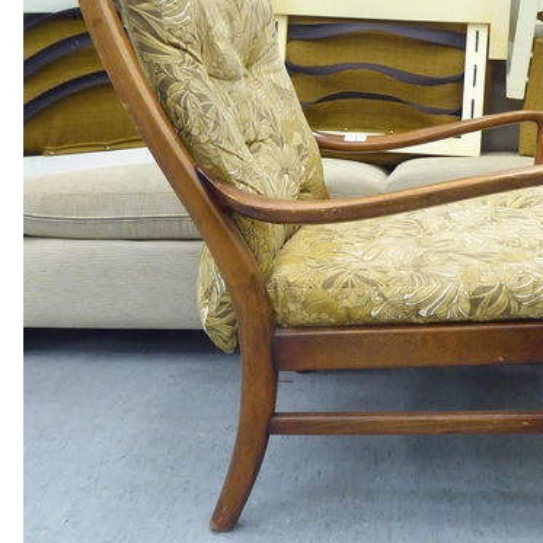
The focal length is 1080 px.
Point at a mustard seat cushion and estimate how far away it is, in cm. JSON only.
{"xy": [449, 265], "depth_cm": 165.6}
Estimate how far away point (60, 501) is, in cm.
184.3
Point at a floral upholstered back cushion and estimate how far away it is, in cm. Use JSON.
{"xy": [223, 99], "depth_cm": 173.8}
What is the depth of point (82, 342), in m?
2.471
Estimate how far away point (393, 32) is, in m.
2.477
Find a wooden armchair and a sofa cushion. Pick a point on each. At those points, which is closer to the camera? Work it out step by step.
Wooden armchair: pixel (363, 248), depth ≈ 173.9 cm
Sofa cushion: pixel (134, 195), depth ≈ 223.9 cm
Depths: 173.9 < 223.9
Closer: wooden armchair
